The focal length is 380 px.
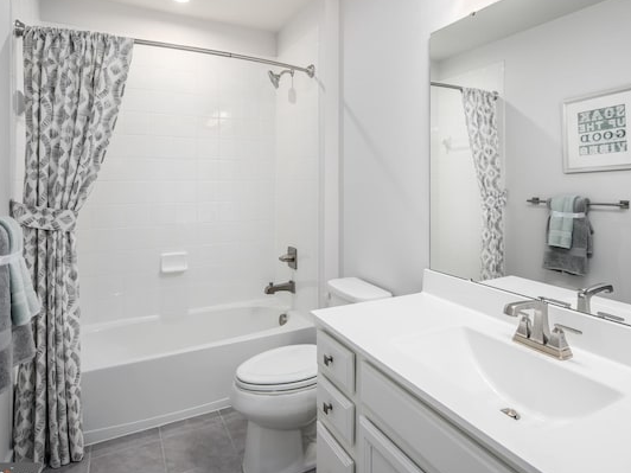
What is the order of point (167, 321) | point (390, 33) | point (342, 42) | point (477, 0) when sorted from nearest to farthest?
point (477, 0) → point (390, 33) → point (342, 42) → point (167, 321)

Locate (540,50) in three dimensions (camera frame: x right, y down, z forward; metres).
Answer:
(0.72, -0.60, 1.20)

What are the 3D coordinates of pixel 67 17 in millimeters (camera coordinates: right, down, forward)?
(-1559, -1383, 2510)

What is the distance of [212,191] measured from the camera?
295 cm

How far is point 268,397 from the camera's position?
1.64 meters

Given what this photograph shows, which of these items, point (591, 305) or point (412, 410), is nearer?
point (412, 410)

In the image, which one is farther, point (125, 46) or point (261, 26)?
point (261, 26)

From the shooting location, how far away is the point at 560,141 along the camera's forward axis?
1.15 metres

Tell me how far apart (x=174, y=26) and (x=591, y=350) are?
3067 millimetres

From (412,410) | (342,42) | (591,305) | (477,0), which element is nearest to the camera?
(412,410)

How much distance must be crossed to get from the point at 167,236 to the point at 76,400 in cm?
125

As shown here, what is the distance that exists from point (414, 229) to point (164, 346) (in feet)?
6.58

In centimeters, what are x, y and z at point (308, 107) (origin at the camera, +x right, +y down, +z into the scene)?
(-4, -87, 259)

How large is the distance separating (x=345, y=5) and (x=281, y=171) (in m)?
1.24

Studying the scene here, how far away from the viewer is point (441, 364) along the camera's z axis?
1128mm

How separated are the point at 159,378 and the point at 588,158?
7.11 feet

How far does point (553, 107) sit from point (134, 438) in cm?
239

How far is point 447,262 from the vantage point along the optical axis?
157 cm

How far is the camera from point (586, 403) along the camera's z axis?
864 mm

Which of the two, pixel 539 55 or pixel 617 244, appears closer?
pixel 617 244

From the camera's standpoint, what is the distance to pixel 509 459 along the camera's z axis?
64 centimetres

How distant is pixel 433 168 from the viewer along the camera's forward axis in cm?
164

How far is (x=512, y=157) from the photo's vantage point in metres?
1.30
